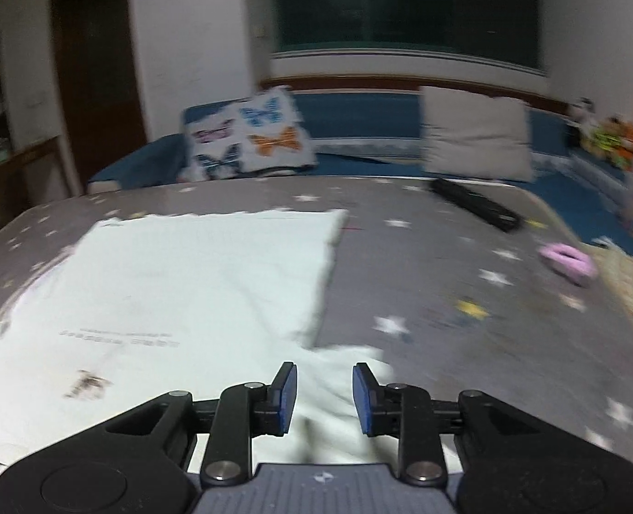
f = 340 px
- Say how far the pale green shirt at [194, 291] is from the spot at pixel [137, 30]. Measure in m. Round it. Number only.
= 2.37
- distance camera the spot at pixel [477, 331]
Measure in m. Round it. Number only.
= 0.25
- Say how far the spot at pixel [104, 358] is from the spot at pixel [208, 485]. Measure in m. Round it. Number only.
= 0.25
- camera to the pale green shirt at [194, 291] distance pls
Measure in m. Round it. Number only.
= 0.31
- Measure the spot at pixel [121, 480] to the spot at pixel [404, 62], straight line. Measure in m. Round it. Number only.
= 2.63
- Tell me if the spot at pixel [208, 485] is nearer to the camera than 0.03 m.
= No
